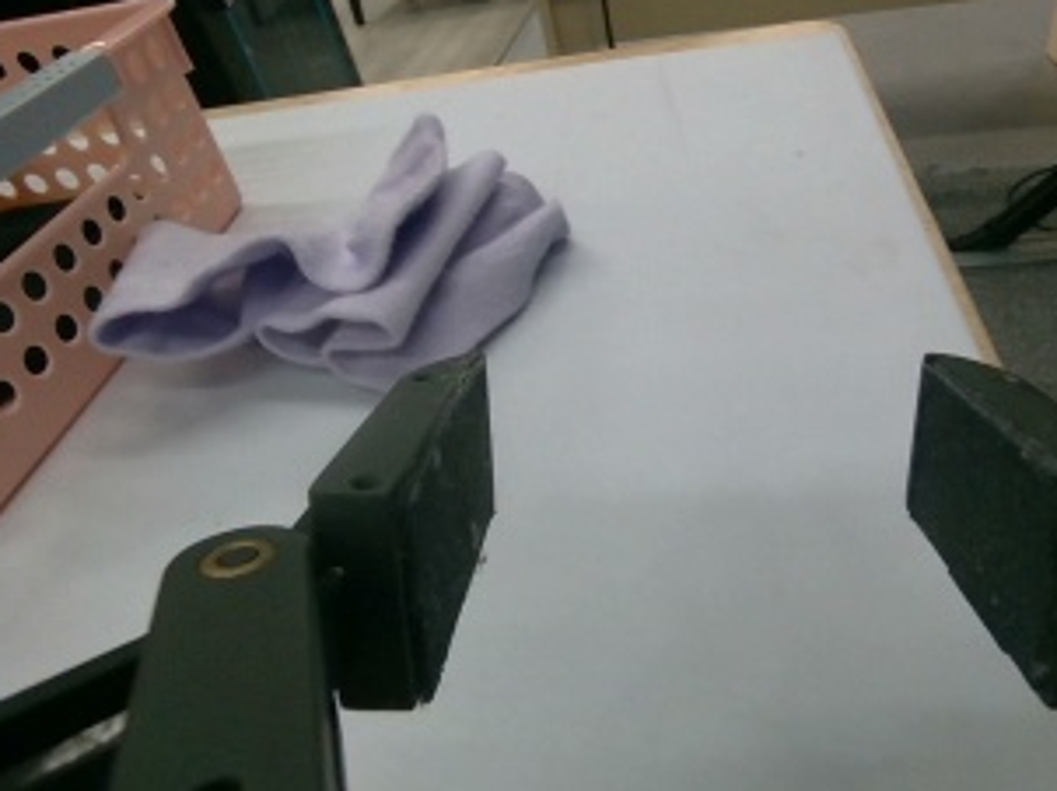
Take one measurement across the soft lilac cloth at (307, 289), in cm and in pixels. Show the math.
True size ≈ 12.5 cm
Edge pixels: (141, 356), (541, 197)
Size in pixels = √((541 - 141)² + (356 - 197)²) = 430 px
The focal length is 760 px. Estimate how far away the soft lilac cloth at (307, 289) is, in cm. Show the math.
Distance = focal length · true size / size in pixels = 760 · 12.5 / 430 = 22.1 cm
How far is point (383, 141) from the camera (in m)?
0.36
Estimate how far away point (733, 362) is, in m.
0.20
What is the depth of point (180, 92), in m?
0.29
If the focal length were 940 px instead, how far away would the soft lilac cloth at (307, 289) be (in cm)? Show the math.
Distance = focal length · true size / size in pixels = 940 · 12.5 / 430 = 27.3 cm
